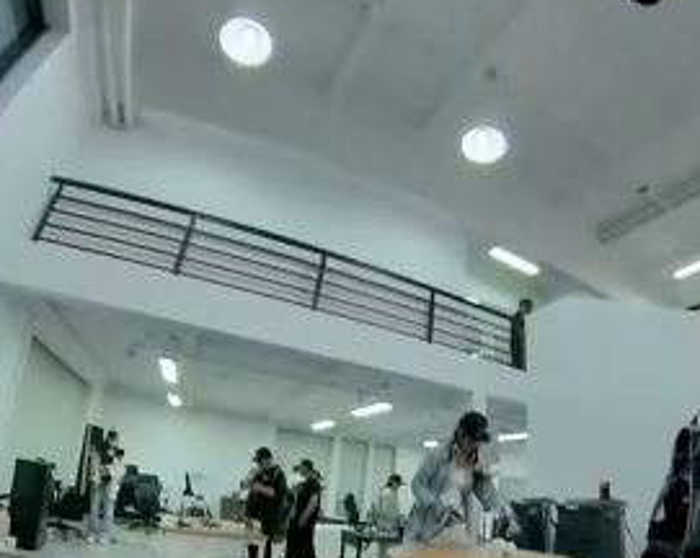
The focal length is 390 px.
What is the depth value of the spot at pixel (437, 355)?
roughly 4.83 m

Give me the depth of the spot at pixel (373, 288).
roughly 5.00 m

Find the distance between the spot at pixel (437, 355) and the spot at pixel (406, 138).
roughly 3.57 m

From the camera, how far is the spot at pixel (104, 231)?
roughly 4.05 m

